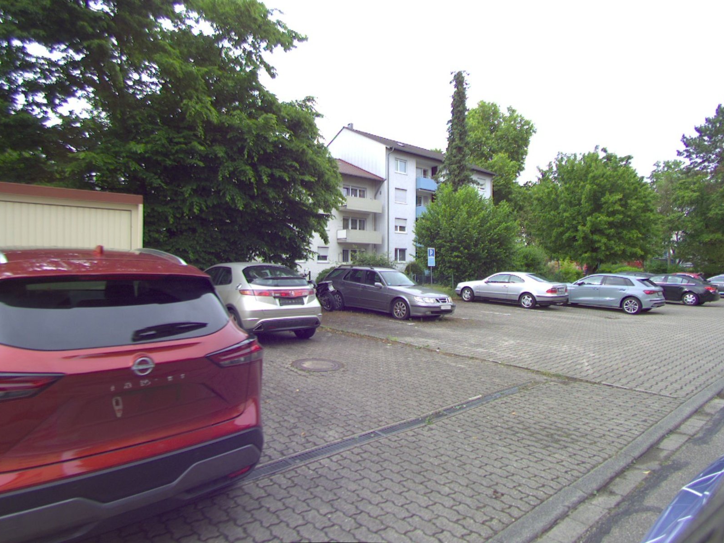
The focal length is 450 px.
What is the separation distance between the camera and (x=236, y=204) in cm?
1370

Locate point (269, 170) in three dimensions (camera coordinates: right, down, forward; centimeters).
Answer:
(-237, -249, 1135)

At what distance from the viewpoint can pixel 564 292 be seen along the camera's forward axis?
1777 cm

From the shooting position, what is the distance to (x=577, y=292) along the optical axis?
19.0 meters

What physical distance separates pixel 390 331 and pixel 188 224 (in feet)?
19.9

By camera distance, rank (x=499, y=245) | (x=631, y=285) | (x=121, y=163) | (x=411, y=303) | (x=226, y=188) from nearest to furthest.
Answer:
(x=121, y=163) < (x=226, y=188) < (x=411, y=303) < (x=631, y=285) < (x=499, y=245)

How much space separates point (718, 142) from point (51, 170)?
46.7m

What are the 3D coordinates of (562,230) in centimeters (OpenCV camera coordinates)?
(1421, -282, 3289)

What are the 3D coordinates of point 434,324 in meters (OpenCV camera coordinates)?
(1.87, 1.32, 11.79)

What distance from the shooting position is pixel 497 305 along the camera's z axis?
18.3 m

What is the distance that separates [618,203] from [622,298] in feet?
51.8

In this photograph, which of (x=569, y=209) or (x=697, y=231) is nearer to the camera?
(x=569, y=209)

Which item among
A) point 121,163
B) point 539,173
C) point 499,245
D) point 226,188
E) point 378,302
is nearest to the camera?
point 121,163

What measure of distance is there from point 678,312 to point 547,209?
18.9 meters

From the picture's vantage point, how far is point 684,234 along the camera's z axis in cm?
4090

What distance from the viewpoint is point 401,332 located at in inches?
408

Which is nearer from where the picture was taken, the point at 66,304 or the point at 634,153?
the point at 66,304

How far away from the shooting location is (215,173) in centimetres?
1127

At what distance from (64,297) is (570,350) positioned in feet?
28.4

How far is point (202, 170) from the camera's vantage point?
1147 cm

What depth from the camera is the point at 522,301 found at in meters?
18.2

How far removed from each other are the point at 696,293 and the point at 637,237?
1060 cm

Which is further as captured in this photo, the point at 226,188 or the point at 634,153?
the point at 634,153
